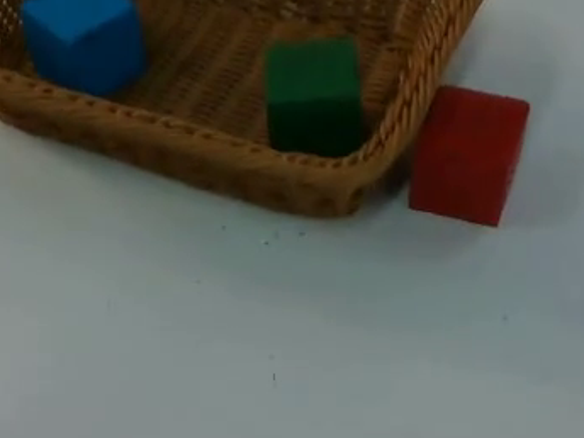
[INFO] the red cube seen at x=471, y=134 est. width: 50 millimeters
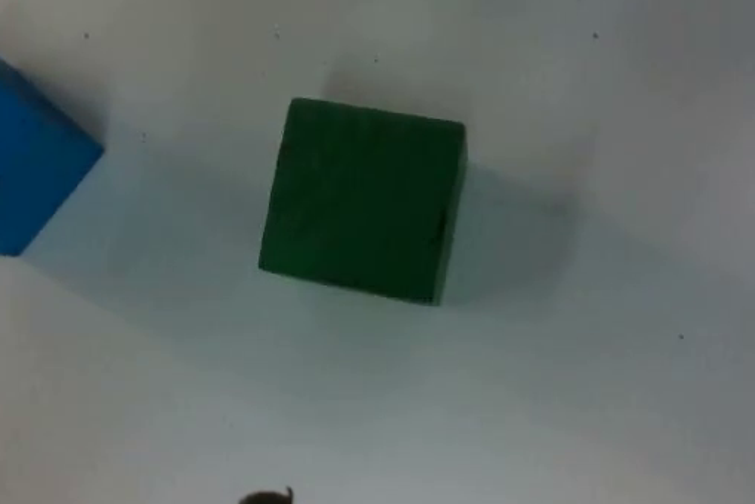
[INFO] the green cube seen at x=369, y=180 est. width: 50 millimeters
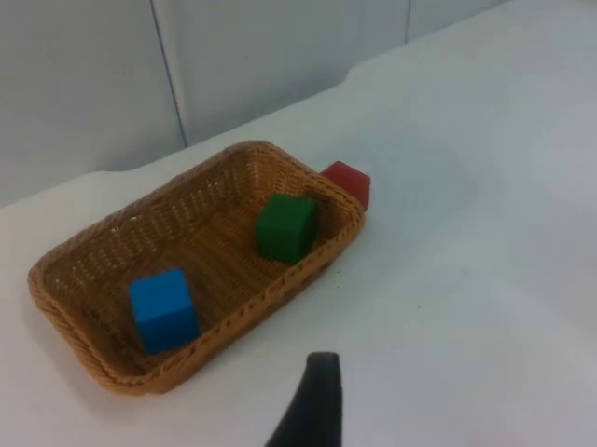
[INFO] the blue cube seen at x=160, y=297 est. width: 50 millimeters
